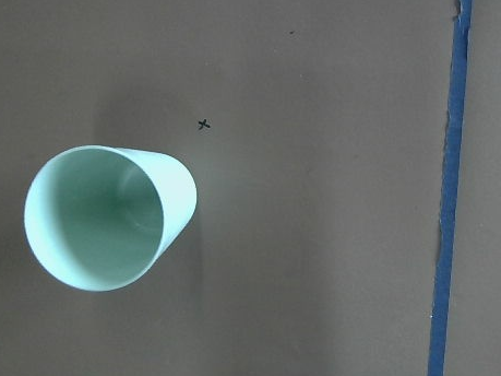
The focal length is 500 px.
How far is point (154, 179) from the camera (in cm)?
25.7
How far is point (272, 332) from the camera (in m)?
0.340
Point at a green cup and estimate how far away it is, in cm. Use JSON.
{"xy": [105, 209], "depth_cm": 32.7}
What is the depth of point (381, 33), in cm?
32.5
